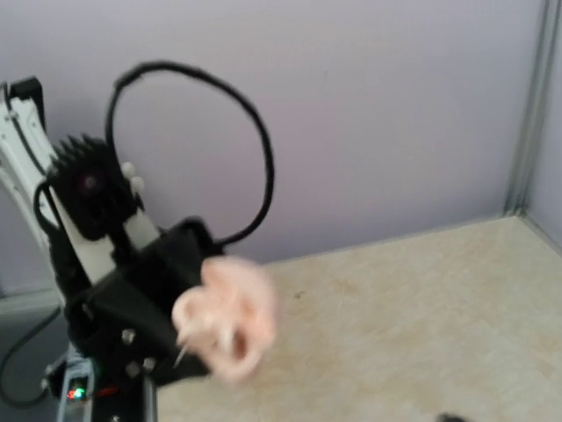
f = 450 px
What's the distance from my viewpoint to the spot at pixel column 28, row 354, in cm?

61.5 cm

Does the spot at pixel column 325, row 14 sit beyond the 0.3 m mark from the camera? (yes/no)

yes

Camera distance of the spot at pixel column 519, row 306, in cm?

63.8 cm

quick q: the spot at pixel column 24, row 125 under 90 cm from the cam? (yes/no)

yes

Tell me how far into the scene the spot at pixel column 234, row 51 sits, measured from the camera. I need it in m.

0.615 m

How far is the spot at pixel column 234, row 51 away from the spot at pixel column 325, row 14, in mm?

142 mm

